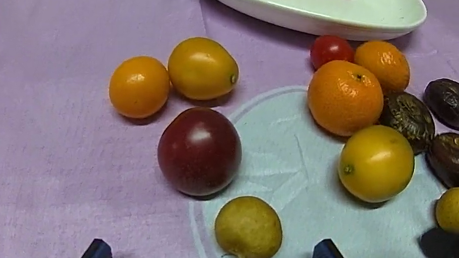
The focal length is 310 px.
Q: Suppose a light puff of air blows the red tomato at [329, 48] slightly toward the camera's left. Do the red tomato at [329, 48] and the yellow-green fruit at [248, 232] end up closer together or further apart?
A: Closer together.
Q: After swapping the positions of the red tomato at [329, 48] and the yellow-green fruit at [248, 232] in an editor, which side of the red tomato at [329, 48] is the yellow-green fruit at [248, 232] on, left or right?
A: Right.
